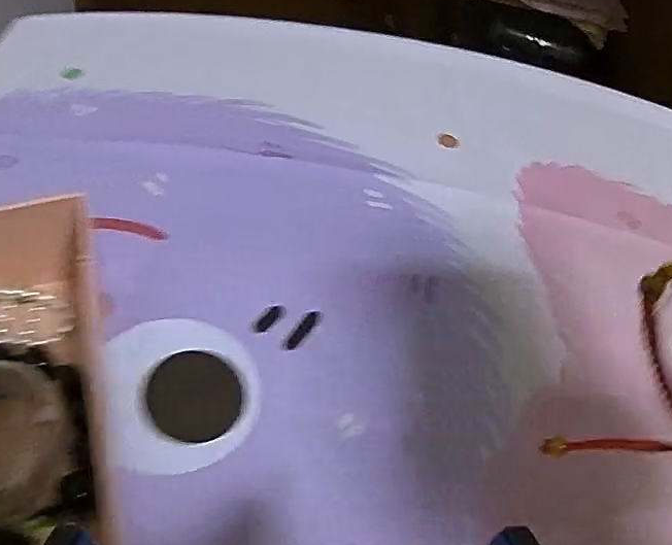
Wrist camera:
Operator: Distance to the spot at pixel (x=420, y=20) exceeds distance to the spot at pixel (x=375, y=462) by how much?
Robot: About 124.7 cm.
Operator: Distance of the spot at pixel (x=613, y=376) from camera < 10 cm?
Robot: No.
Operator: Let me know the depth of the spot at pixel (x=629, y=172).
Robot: About 37.9 cm.
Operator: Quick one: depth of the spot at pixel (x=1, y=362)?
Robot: About 20.5 cm.
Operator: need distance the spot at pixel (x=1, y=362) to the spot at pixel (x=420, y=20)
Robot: About 146.6 cm.
